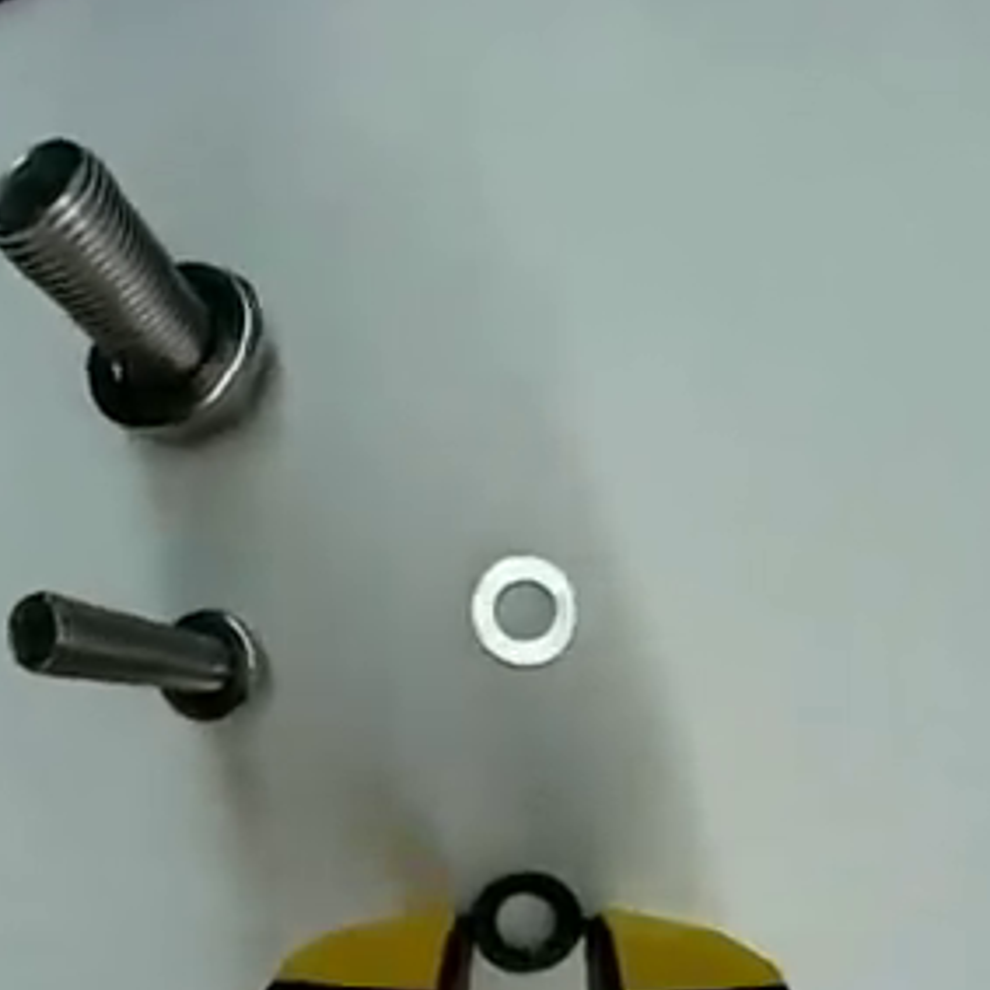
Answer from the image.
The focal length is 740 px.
The real-world width of the small washer located at x=512, y=575 is close to 1.9 centimeters.
The depth of the small washer located at x=512, y=575 is 13.3 centimeters.
